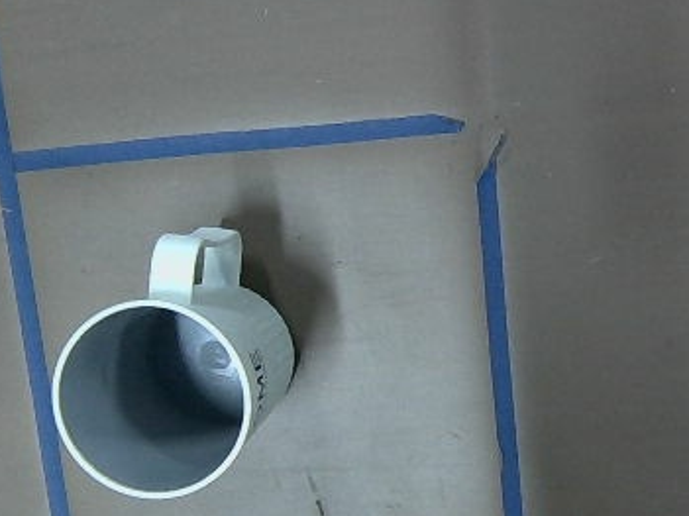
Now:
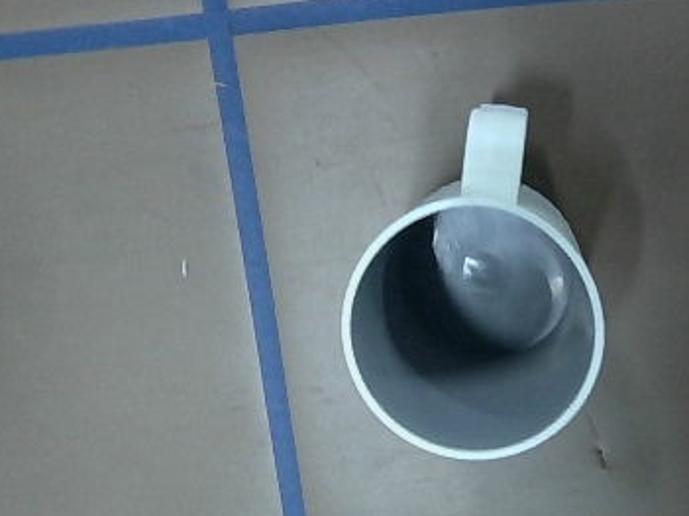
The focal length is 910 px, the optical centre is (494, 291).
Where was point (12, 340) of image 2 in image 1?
out of view
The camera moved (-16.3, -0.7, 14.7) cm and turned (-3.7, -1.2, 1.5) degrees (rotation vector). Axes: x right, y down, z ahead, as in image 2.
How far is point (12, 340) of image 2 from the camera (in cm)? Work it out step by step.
In image 1: out of view, so can't triangulate
Estimated depth ≈ 34.0 cm
